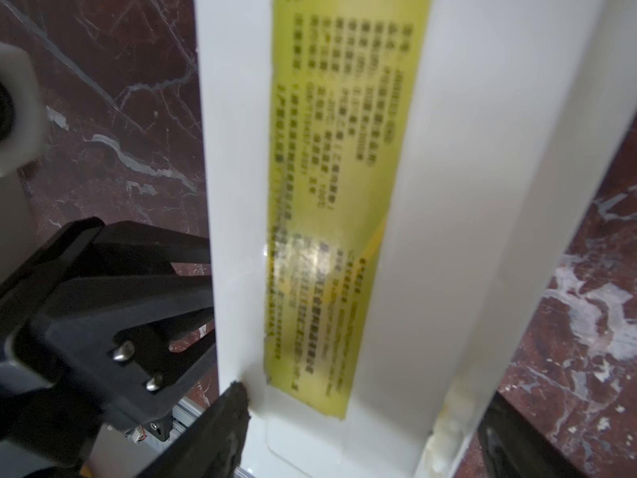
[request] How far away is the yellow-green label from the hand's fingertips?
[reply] 3.8 inches.
